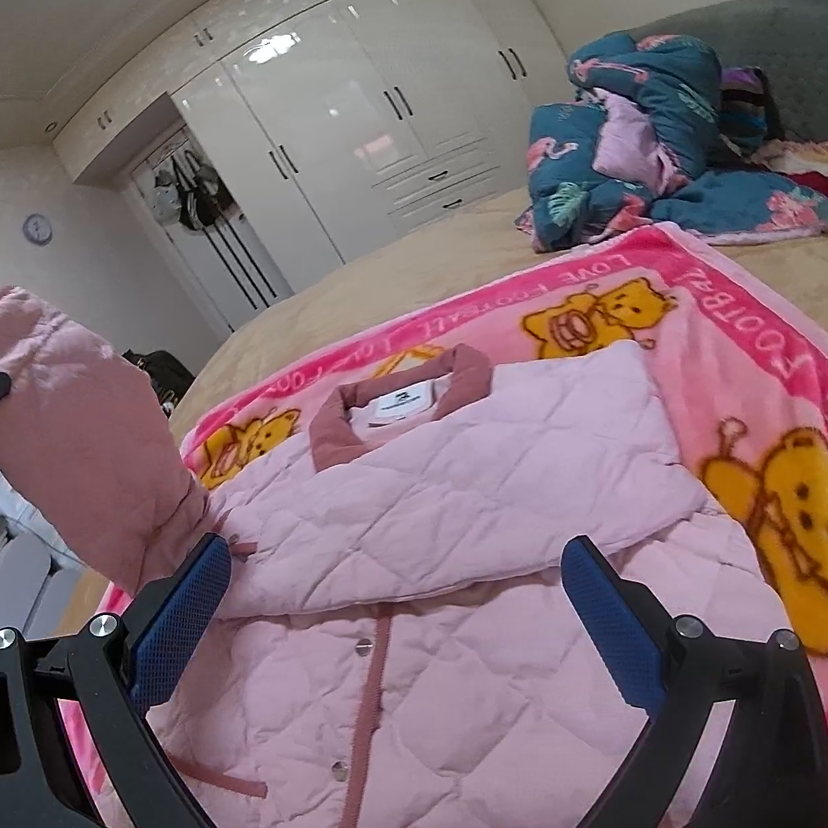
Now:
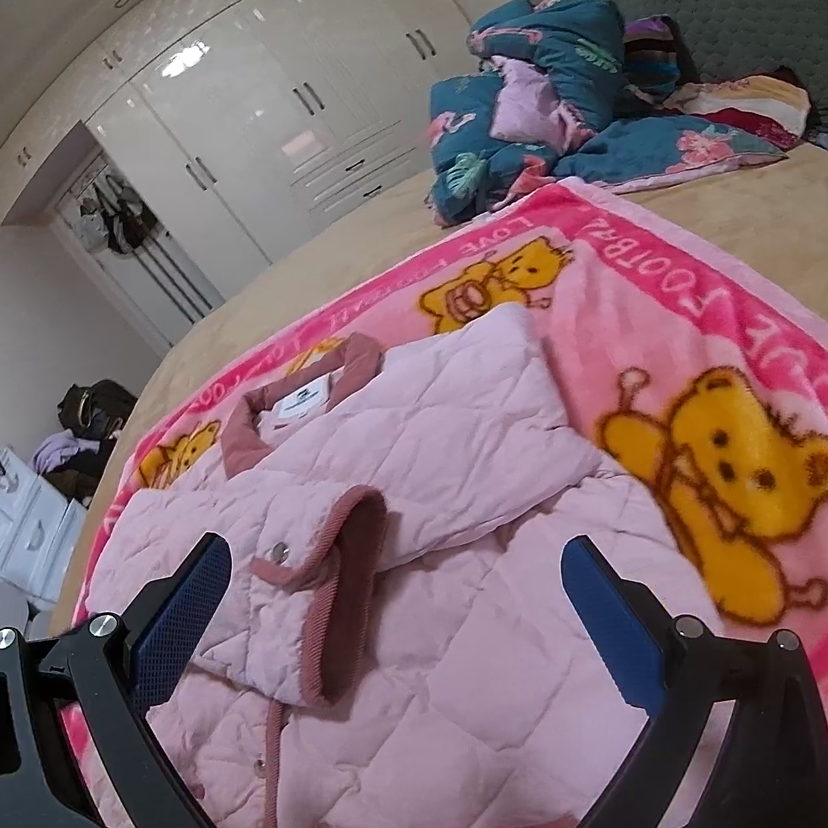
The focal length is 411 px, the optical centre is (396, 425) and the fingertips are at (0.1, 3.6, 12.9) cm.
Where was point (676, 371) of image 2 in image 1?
[769, 426]
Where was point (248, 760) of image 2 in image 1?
[327, 761]
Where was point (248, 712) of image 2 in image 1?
[335, 712]
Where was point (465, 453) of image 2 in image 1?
[595, 477]
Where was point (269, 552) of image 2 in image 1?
[390, 551]
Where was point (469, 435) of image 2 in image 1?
[599, 460]
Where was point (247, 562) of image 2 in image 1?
[350, 556]
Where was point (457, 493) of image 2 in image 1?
[588, 513]
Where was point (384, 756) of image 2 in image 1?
[491, 762]
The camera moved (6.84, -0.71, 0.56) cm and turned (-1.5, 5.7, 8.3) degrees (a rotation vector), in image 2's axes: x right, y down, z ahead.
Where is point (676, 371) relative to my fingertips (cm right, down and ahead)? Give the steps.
In image 1: (769, 426)
Lens distortion: too large to triangulate
Depth ≈ 26.2 cm
Right of the camera ≈ 21.7 cm
Down from the camera ≈ -4.2 cm
Offset = (right, down, depth) - fingertips = (21.7, -4.2, 26.2) - (0.1, 3.6, 12.9) = (21.6, -7.8, 13.3) cm
Between the fingers? no
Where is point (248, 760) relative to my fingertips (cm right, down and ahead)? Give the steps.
In image 1: (327, 761)
Lens distortion: too large to triangulate
Depth ≈ 19.5 cm
Right of the camera ≈ -10.1 cm
Down from the camera ≈ 22.7 cm
Offset = (right, down, depth) - fingertips = (-10.1, 22.7, 19.5) - (0.1, 3.6, 12.9) = (-10.2, 19.1, 6.6) cm
Between the fingers? no
